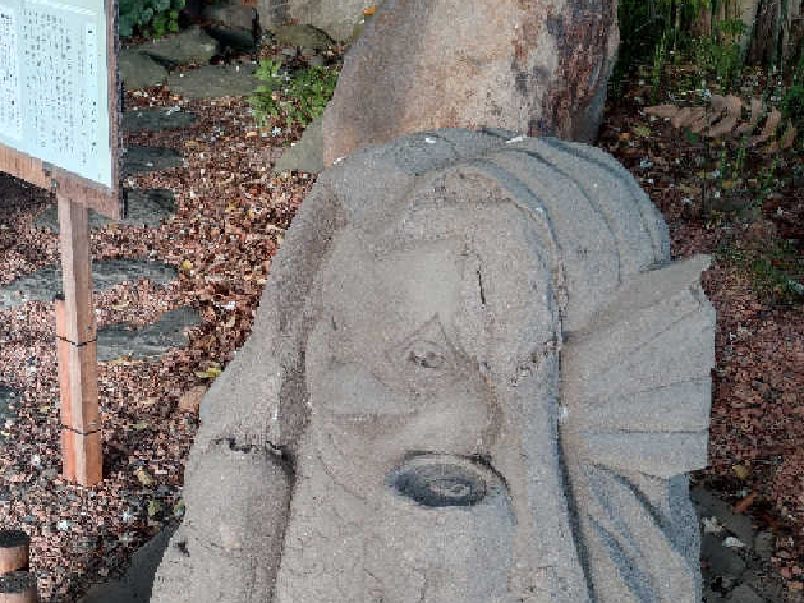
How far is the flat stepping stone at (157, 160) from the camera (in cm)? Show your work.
Edge pixels: (122, 160), (183, 160)
Physical size ≈ 37.4 cm
Size in pixels = 183 - 122 = 61 px
Focal length ≈ 1090 px
Depth = focal length * physical size / size in pixels = 1090 * 37.4 / 61 = 668.3 cm
